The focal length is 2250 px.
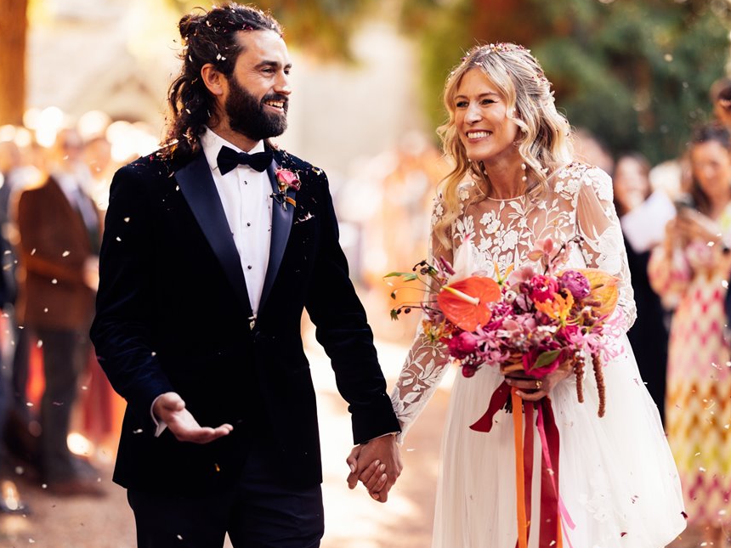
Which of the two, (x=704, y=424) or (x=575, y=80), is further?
(x=575, y=80)

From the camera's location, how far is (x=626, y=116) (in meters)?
41.5

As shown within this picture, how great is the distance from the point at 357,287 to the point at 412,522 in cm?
2630

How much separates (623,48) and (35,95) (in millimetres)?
11004

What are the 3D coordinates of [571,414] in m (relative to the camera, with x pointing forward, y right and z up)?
(7.81, 0.72, -0.49)

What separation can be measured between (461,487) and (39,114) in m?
11.6

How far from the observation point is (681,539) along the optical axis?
13550 mm

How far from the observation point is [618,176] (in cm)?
1781

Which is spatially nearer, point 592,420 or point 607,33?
point 592,420

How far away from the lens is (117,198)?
697 centimetres

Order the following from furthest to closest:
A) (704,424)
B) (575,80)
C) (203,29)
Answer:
(575,80)
(704,424)
(203,29)

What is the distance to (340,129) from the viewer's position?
68.8m

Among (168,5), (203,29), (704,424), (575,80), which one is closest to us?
(203,29)

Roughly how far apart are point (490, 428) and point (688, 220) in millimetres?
7700

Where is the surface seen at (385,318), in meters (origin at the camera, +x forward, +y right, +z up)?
(33.53, 0.30, -0.66)

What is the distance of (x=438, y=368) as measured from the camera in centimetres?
843

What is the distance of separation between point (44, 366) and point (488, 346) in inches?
355

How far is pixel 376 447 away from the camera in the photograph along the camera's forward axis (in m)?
7.72

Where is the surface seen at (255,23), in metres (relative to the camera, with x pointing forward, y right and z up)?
(7.45, -0.36, 0.83)

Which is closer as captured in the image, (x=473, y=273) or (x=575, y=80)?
(x=473, y=273)

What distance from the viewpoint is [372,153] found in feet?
228

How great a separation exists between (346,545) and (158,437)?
21.6ft

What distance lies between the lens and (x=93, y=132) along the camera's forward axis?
58.4 feet
